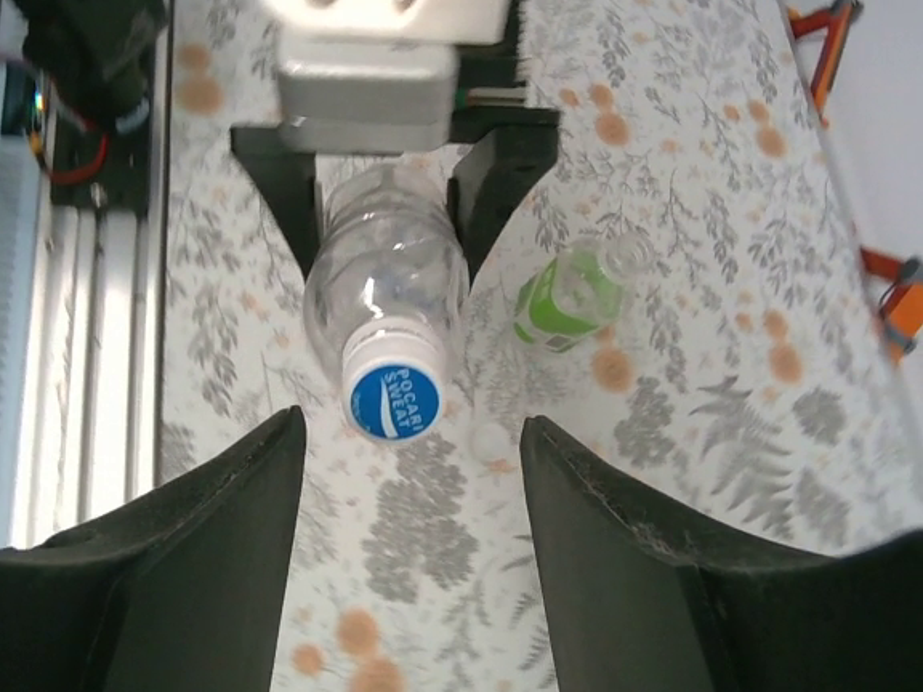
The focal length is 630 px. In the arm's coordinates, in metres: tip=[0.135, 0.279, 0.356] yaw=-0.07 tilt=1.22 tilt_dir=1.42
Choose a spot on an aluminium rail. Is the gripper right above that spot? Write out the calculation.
Aluminium rail: pixel (47, 382)
Where the gripper would land: (387, 451)
Gap right in the picture: about -0.194 m
Gap up in the picture: about 0.094 m
Picture right, in the arm's axes = (cos(yaw), sin(yaw)) = (cos(-0.07), sin(-0.07)) = (0.998, -0.070)
Picture up, in the arm's axes = (-sin(yaw), cos(yaw)) = (0.070, 0.998)
Move = gap right * picture right + gap up * picture up = -0.194 * (0.998, -0.070) + 0.094 * (0.070, 0.998) = (-0.187, 0.107) m
Target = tip + move = (0.135, 0.279) + (-0.187, 0.107) = (-0.052, 0.386) m
Length of the move = sqrt((-0.187)^2 + 0.107^2) = 0.215 m
Lined up (within 0.02 m)? 0.215 >= 0.02, so no
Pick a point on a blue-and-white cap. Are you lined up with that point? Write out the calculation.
Blue-and-white cap: pixel (396, 399)
Where the gripper would land: (387, 451)
Gap right in the picture: about 0.001 m
Gap up in the picture: about 0.013 m
Picture right, in the arm's axes = (cos(yaw), sin(yaw)) = (cos(-0.07), sin(-0.07)) = (0.998, -0.070)
Picture up, in the arm's axes = (-sin(yaw), cos(yaw)) = (0.070, 0.998)
Move = gap right * picture right + gap up * picture up = 0.001 * (0.998, -0.070) + 0.013 * (0.070, 0.998) = (0.002, 0.013) m
Target = tip + move = (0.135, 0.279) + (0.002, 0.013) = (0.137, 0.292) m
Length of the move = sqrt(0.002^2 + 0.013^2) = 0.013 m
Lined up (within 0.02 m)? 0.013 < 0.02, so yes
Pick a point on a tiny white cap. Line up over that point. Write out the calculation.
Tiny white cap: pixel (489, 442)
Where the gripper would land: (387, 451)
Gap right in the picture: about 0.141 m
Gap up in the picture: about 0.070 m
Picture right, in the arm's axes = (cos(yaw), sin(yaw)) = (cos(-0.07), sin(-0.07)) = (0.998, -0.070)
Picture up, in the arm's axes = (-sin(yaw), cos(yaw)) = (0.070, 0.998)
Move = gap right * picture right + gap up * picture up = 0.141 * (0.998, -0.070) + 0.070 * (0.070, 0.998) = (0.146, 0.060) m
Target = tip + move = (0.135, 0.279) + (0.146, 0.060) = (0.281, 0.339) m
Length of the move = sqrt(0.146^2 + 0.060^2) = 0.158 m
Lined up before moving (within 0.02 m)? 0.158 >= 0.02, so no
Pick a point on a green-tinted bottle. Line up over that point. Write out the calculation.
Green-tinted bottle: pixel (566, 301)
Where the gripper would land: (387, 451)
Gap right in the picture: about 0.166 m
Gap up in the picture: about 0.153 m
Picture right, in the arm's axes = (cos(yaw), sin(yaw)) = (cos(-0.07), sin(-0.07)) = (0.998, -0.070)
Picture up, in the arm's axes = (-sin(yaw), cos(yaw)) = (0.070, 0.998)
Move = gap right * picture right + gap up * picture up = 0.166 * (0.998, -0.070) + 0.153 * (0.070, 0.998) = (0.176, 0.141) m
Target = tip + move = (0.135, 0.279) + (0.176, 0.141) = (0.311, 0.420) m
Length of the move = sqrt(0.176^2 + 0.141^2) = 0.226 m
Lined up before moving (within 0.02 m)? 0.226 >= 0.02, so no
